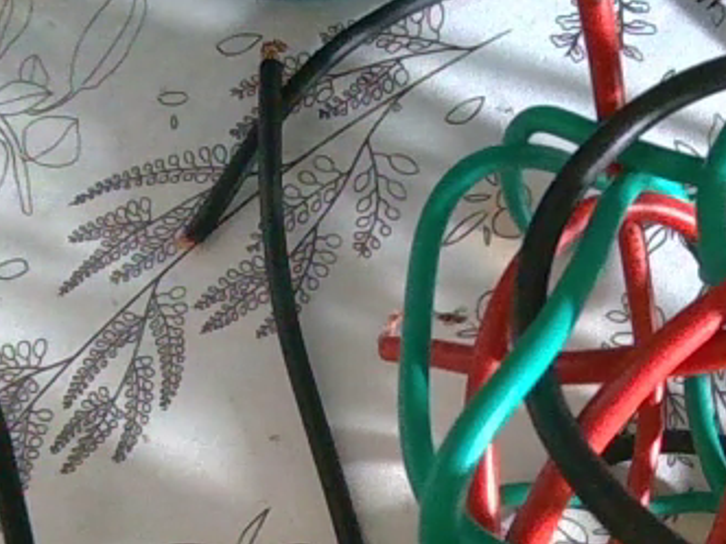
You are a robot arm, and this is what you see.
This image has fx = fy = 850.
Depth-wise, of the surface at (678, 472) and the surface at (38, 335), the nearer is the surface at (678, 472).
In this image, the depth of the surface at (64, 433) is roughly 12 centimetres.
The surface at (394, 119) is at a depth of 13 centimetres.
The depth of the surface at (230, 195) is 13 centimetres.
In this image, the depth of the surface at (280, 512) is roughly 12 centimetres.
